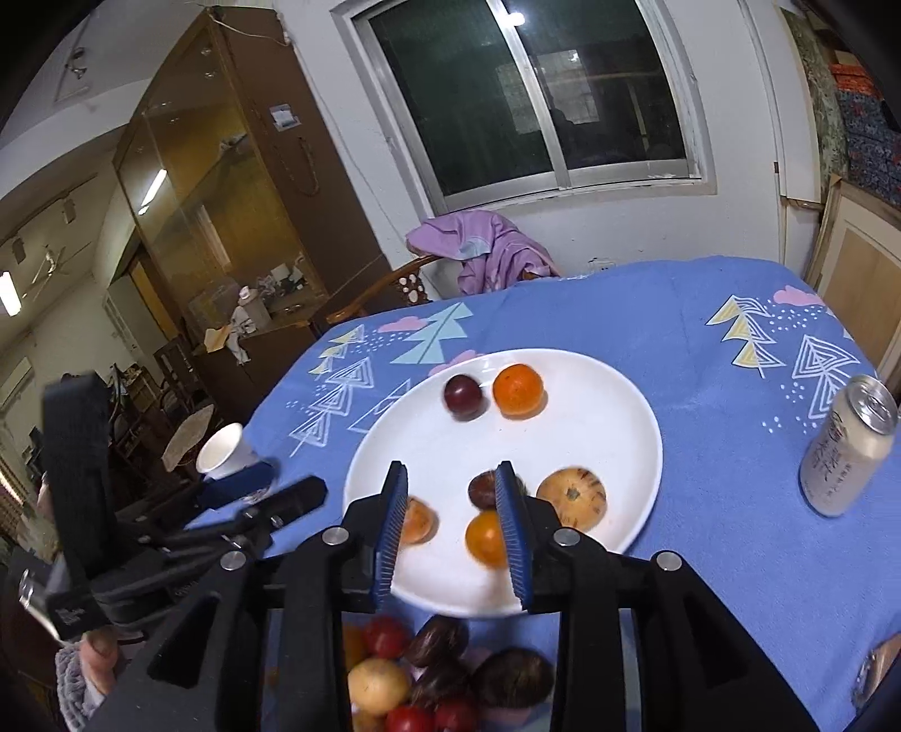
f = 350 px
- the dark fruit at (461, 389) / the white oval plate at (596, 423) distance: 0.13 meters.
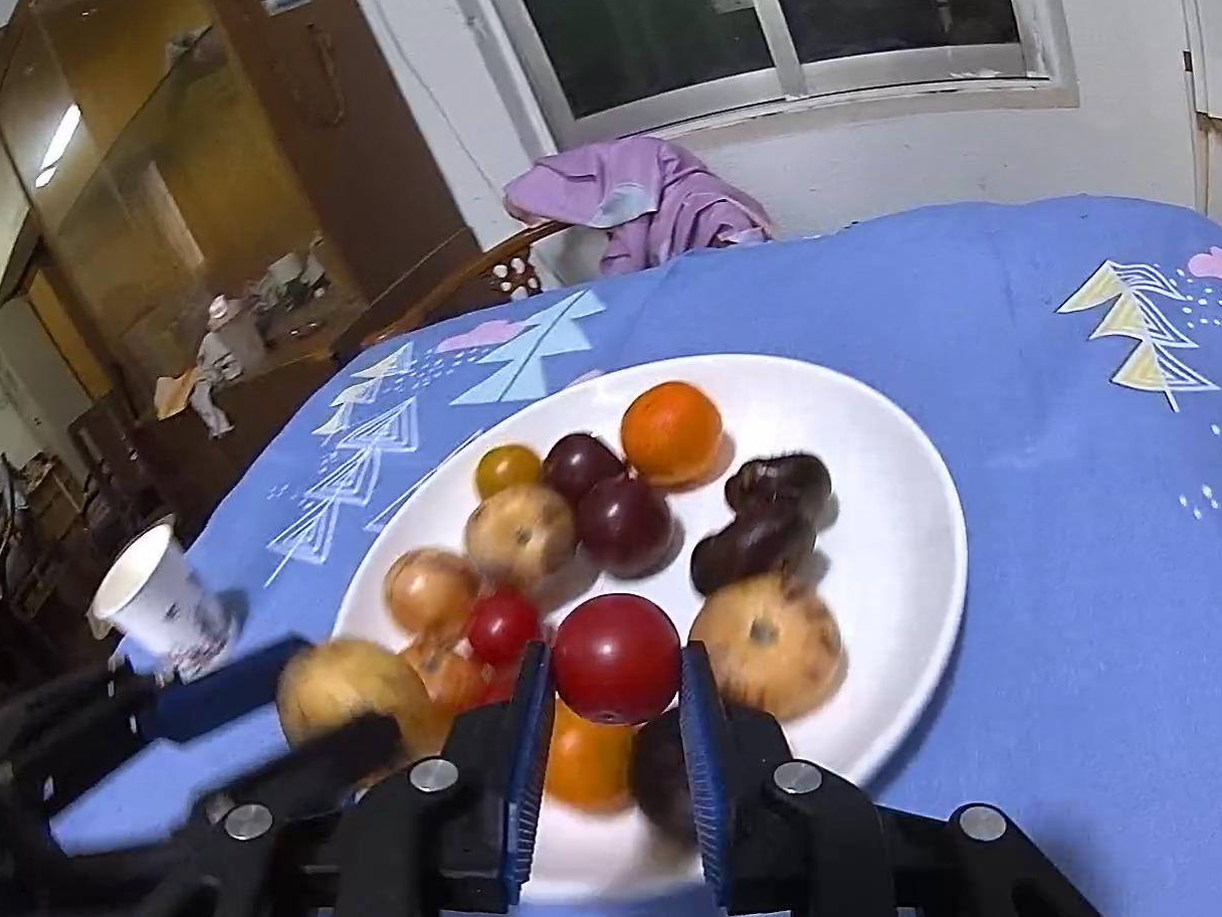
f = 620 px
- the red tomato at (616, 651) / the plate at (890, 550) distance: 0.13 meters.
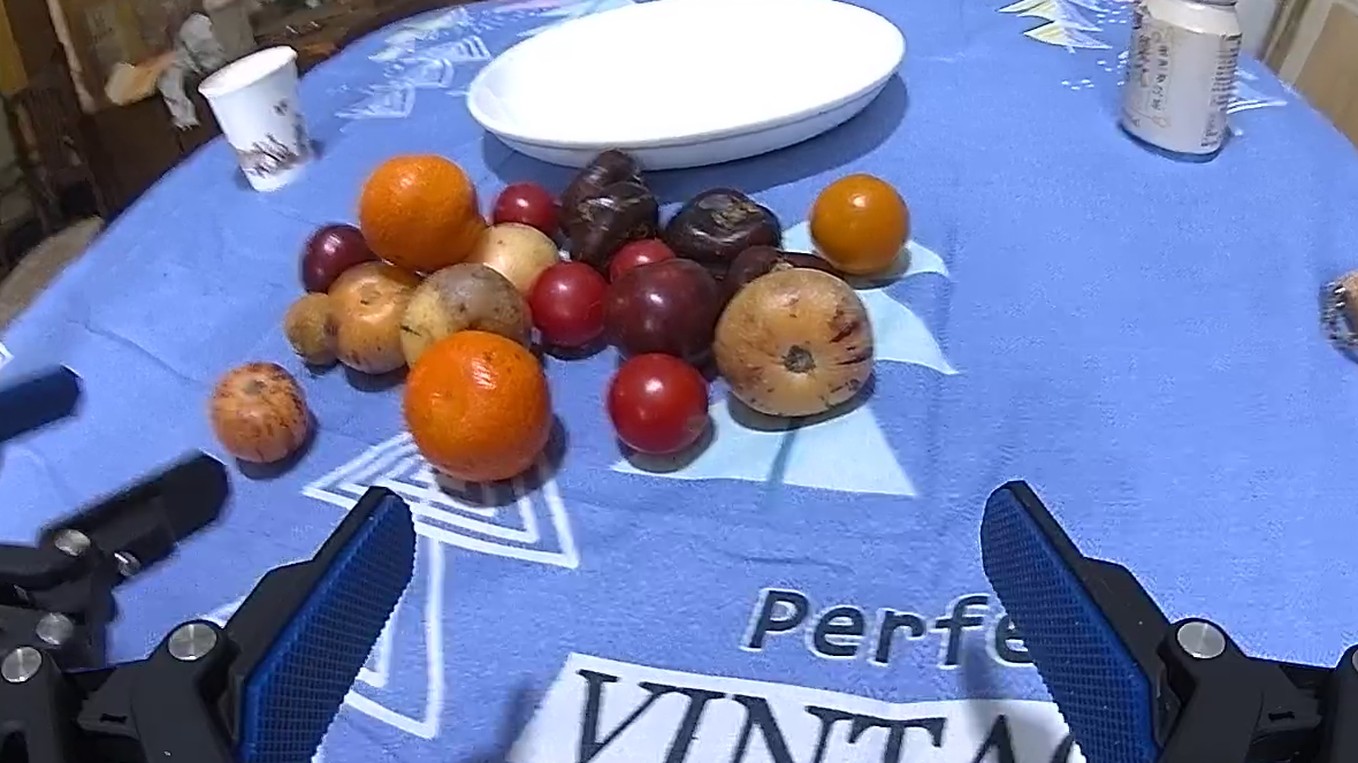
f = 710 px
- the red tomato at (654, 398) / the white oval plate at (693, 81) distance: 0.29 meters.
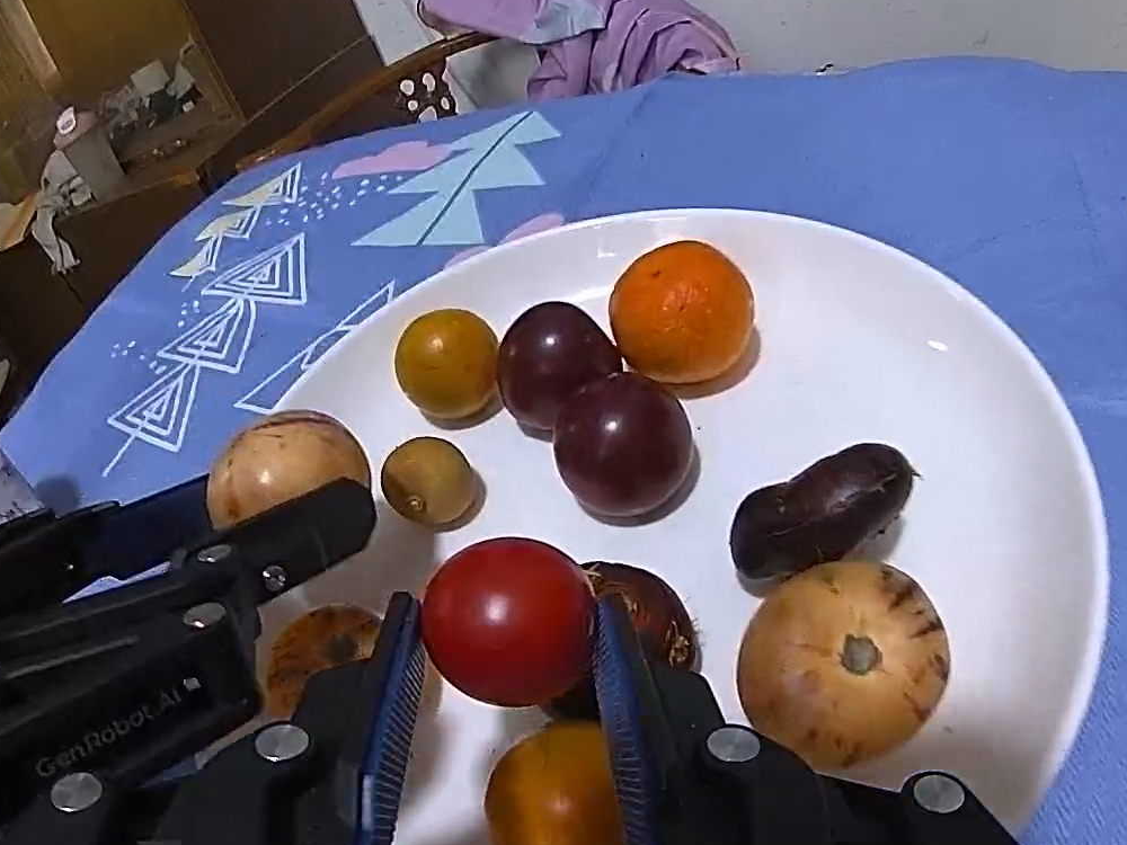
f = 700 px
- the plate at (872, 348) / the red tomato at (508, 607) distance: 0.16 meters.
